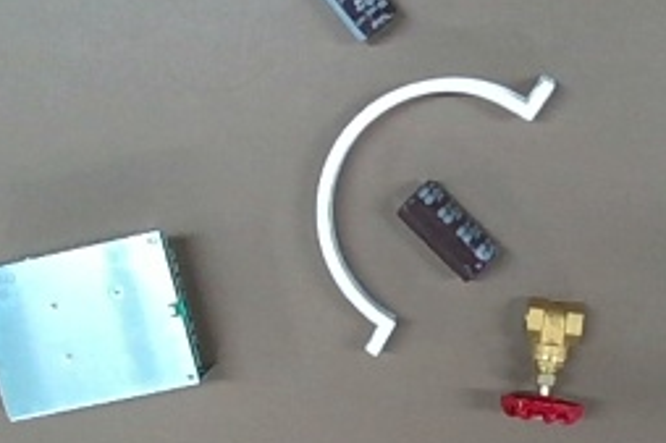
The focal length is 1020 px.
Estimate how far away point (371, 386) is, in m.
0.663
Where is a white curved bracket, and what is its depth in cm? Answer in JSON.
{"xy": [475, 87], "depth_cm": 60.5}
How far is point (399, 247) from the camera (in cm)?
64.4
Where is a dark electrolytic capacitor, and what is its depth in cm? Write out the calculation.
Pixel: (460, 242)
Endpoints: (414, 195), (486, 267)
Span in pixels = √((486 − 414)² + (267 − 195)²) = 102 px
Actual span ≈ 6.1 cm
Distance = focal length × actual span / span in pixels = 1020 × 6.1 / 102 = 61.0 cm
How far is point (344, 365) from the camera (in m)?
0.661
